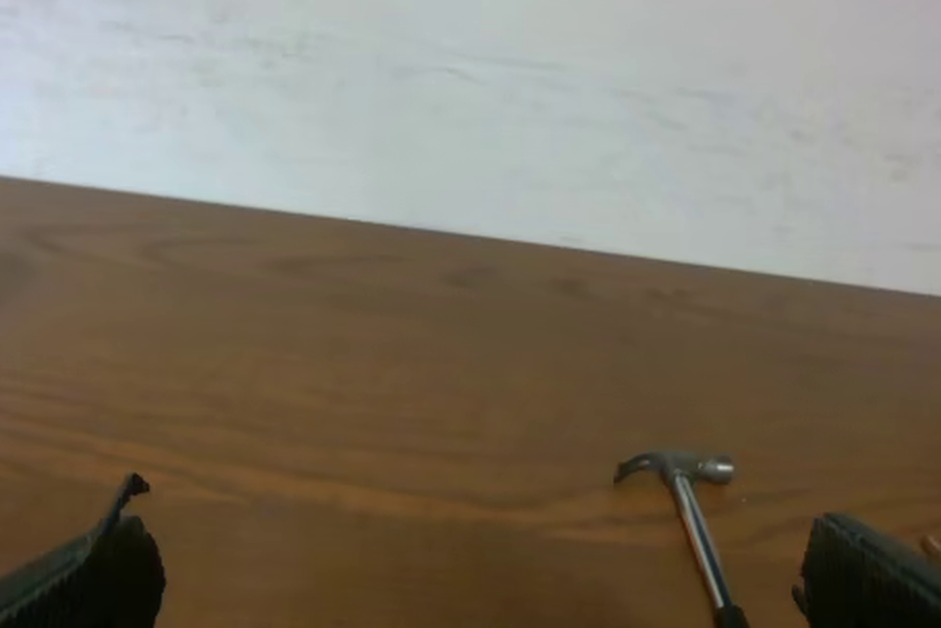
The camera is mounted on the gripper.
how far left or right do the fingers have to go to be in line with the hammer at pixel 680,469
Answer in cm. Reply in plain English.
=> The lateral offset of the hammer at pixel 680,469 from the gripper fingertips is 11.1cm to the right.
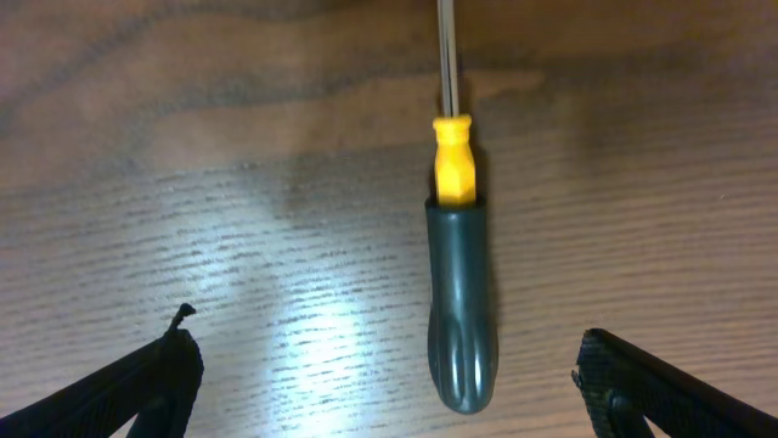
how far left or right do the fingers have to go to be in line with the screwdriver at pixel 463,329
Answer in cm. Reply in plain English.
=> The lateral offset of the screwdriver at pixel 463,329 from the gripper fingertips is 2.4cm to the right.
